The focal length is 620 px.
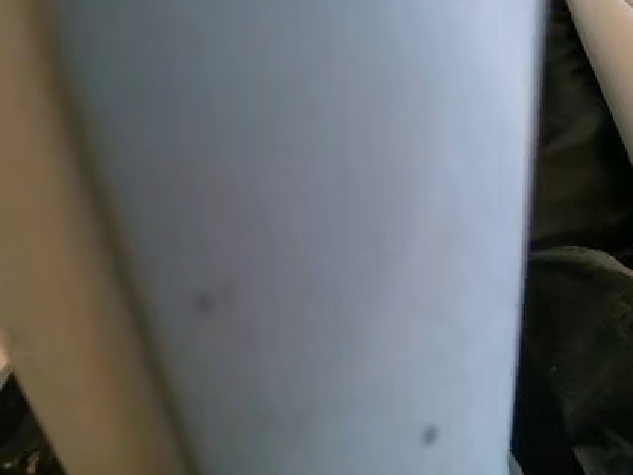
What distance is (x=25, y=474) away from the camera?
63 mm

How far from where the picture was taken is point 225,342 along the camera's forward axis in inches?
1.99

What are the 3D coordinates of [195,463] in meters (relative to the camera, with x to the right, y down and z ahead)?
(-0.011, 0.021, 0.057)

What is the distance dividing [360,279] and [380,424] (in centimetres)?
1.6

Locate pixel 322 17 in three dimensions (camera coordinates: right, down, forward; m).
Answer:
(0.000, -0.016, 0.043)

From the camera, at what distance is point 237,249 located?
0.047 meters

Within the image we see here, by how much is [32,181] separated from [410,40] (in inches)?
1.18

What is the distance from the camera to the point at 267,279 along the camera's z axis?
49 mm

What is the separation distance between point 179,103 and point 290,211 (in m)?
0.012

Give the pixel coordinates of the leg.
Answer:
(304, 216)

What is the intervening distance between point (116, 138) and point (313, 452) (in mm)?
33

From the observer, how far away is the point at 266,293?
49 mm

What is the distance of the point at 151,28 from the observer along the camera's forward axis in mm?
41

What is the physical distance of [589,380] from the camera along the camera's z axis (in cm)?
6.5

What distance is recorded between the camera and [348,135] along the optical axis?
47mm
